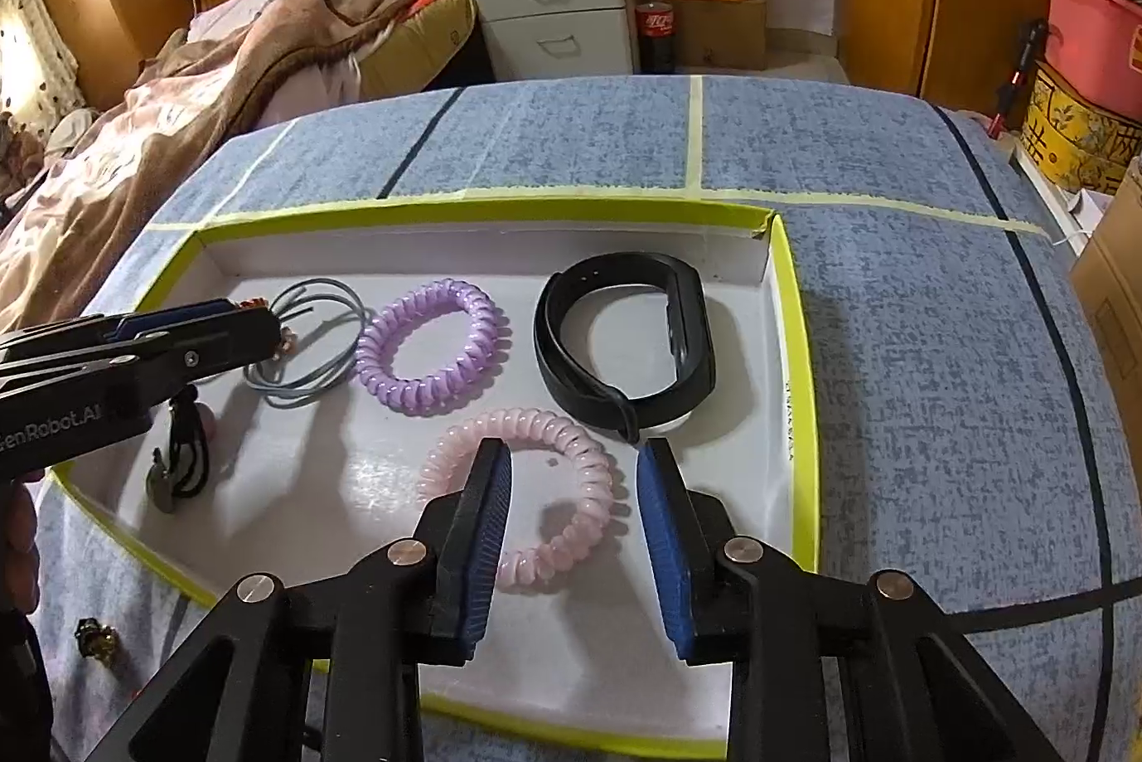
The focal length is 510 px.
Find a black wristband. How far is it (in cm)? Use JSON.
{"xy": [584, 397], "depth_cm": 13.8}
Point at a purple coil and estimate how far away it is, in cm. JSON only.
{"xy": [414, 397], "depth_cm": 15.7}
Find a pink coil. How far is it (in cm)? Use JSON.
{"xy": [539, 427], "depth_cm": 14.7}
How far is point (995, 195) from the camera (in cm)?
18.2
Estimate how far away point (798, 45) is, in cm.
137.1
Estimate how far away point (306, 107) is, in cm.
67.6
